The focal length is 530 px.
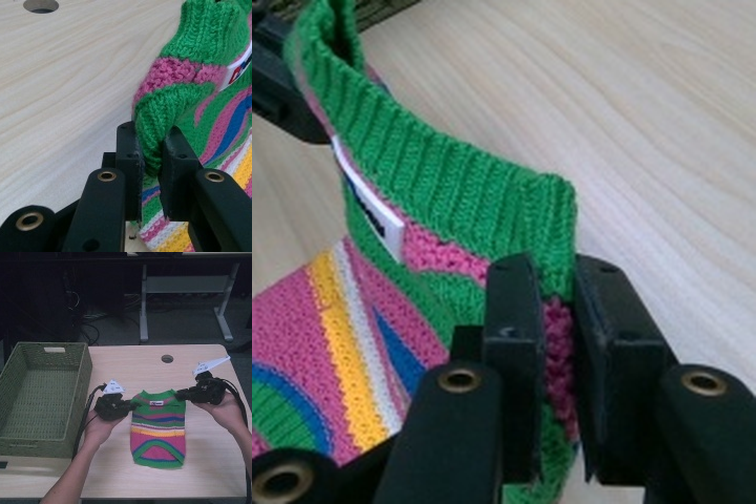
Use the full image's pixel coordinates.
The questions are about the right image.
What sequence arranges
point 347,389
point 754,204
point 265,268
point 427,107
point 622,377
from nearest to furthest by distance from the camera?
point 622,377
point 347,389
point 754,204
point 265,268
point 427,107

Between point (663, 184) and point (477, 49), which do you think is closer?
point (663, 184)

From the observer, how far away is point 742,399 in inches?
2.59

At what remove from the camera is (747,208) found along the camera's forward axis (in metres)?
0.239

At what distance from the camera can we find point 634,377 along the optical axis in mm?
75

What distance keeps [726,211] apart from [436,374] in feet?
0.675

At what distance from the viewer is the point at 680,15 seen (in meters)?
0.312

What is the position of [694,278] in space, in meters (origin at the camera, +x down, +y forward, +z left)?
(0.011, 0.226, -0.082)

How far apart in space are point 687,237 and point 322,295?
0.552ft

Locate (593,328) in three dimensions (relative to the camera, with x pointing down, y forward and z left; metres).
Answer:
(0.012, 0.081, -0.014)

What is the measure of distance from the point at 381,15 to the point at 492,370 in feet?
1.123

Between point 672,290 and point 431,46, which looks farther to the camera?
point 431,46

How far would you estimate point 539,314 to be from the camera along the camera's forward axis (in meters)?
0.084

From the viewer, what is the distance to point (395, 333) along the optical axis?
0.200 m

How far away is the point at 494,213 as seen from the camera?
139 mm

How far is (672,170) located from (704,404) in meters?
0.209

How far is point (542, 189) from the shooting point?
13.0 cm
